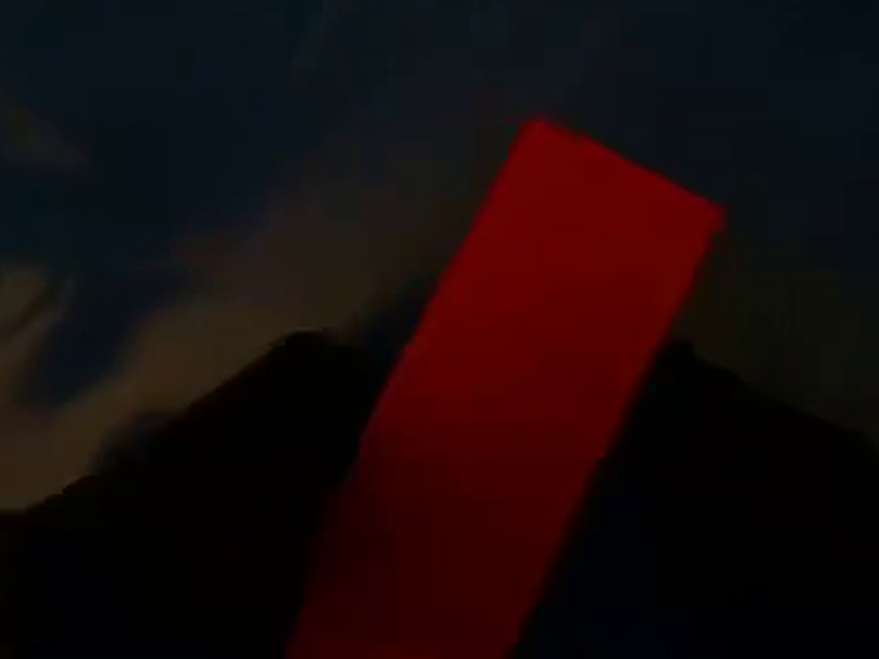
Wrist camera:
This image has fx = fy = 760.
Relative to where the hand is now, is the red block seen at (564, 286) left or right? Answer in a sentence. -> From the hand's current position, the red block seen at (564, 286) is to the right.
